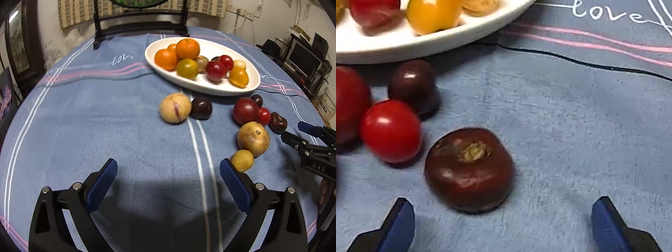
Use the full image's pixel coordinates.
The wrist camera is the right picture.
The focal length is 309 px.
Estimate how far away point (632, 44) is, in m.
0.217
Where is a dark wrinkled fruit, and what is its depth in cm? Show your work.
Location: (469, 170)
Endpoints: (444, 135), (496, 208)
Size in the image = sqrt((496 - 444)^2 + (208 - 135)^2) = 90 px
Real size: about 4.0 cm
Distance from the camera = focal length * real size / size in the image = 309 * 4.0 / 90 = 13.7 cm
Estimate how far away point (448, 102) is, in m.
0.176
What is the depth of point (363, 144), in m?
0.156
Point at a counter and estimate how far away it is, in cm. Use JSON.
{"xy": [610, 147], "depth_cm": 16.1}
